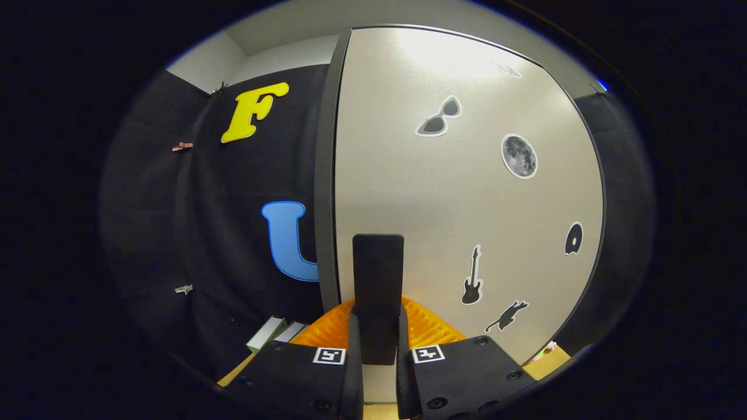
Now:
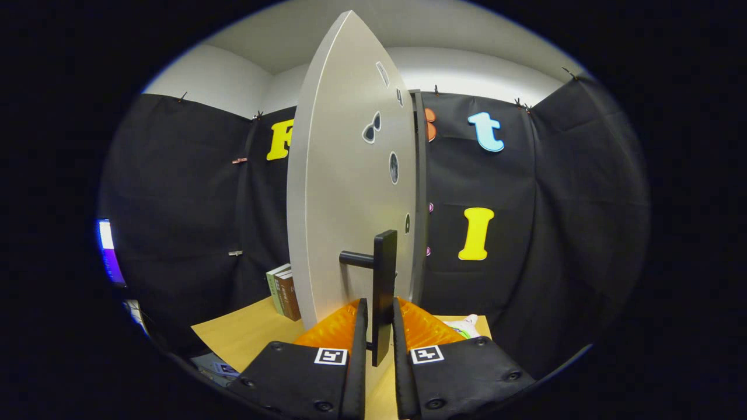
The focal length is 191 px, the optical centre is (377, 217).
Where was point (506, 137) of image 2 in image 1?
hidden
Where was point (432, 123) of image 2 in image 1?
hidden
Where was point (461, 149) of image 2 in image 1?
hidden
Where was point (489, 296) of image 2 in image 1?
hidden
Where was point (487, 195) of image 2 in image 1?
hidden
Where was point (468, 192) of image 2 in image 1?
hidden
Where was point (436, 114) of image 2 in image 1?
hidden
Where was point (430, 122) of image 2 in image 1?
hidden
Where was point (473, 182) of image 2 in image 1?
hidden
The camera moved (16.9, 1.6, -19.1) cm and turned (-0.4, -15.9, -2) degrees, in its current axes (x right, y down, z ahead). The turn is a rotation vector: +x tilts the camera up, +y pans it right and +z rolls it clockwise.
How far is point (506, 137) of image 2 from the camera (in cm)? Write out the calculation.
Same point in image 1: hidden, so can't triangulate
Estimated depth: about 73.5 cm
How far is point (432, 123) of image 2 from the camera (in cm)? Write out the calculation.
Same point in image 1: hidden, so can't triangulate
Estimated depth: about 80.1 cm
